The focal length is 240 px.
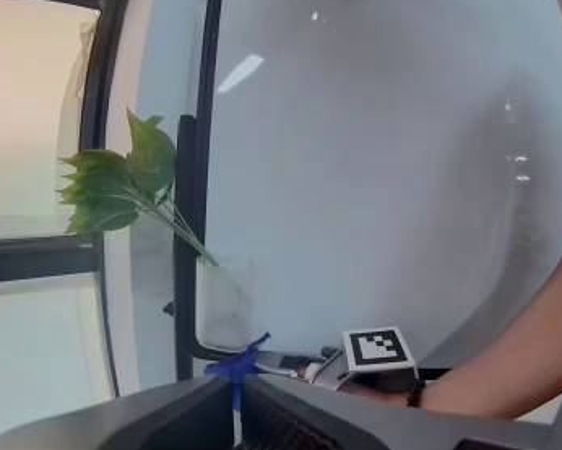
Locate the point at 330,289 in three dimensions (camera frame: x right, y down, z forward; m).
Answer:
(0.064, 0.081, 0.302)

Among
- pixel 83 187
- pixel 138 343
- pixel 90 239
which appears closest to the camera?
pixel 83 187

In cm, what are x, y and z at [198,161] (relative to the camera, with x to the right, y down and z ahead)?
(-9.9, -8.0, 28.9)

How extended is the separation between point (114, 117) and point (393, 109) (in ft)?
1.940

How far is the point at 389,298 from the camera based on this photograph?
30.2 centimetres

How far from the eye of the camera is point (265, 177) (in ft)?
0.962

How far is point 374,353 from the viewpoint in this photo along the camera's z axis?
22.1cm

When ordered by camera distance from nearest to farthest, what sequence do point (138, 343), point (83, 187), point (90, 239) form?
1. point (83, 187)
2. point (138, 343)
3. point (90, 239)

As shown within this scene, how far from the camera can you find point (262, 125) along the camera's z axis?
0.289 m

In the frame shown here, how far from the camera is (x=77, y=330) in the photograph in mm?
549

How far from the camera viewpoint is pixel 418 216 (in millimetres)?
295

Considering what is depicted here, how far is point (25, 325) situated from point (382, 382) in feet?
2.760

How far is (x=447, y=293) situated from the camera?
302mm

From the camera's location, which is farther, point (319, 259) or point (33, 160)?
point (33, 160)

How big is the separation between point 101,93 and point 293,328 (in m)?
0.748

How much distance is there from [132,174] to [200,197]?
86mm

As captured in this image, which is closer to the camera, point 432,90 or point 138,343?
point 432,90

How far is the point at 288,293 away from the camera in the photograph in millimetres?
302

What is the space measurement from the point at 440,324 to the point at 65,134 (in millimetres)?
949

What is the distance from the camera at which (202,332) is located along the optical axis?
246mm

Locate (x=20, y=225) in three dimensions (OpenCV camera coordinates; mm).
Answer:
(-692, -22, 441)

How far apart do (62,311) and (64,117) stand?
1.883 ft

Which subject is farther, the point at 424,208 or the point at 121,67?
the point at 121,67
